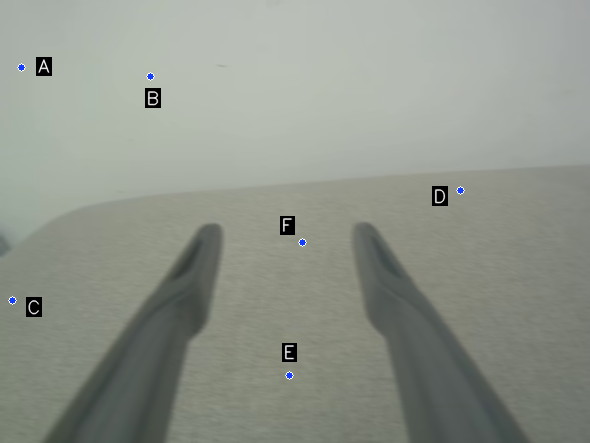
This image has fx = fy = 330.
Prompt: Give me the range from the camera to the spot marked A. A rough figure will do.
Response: 613 millimeters

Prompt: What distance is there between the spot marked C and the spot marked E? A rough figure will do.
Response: 298 millimeters

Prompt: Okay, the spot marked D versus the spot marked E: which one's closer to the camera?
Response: the spot marked E

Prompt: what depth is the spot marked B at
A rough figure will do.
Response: 616 millimeters

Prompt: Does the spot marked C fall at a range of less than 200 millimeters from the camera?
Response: no

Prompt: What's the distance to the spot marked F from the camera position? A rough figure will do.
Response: 349 millimeters

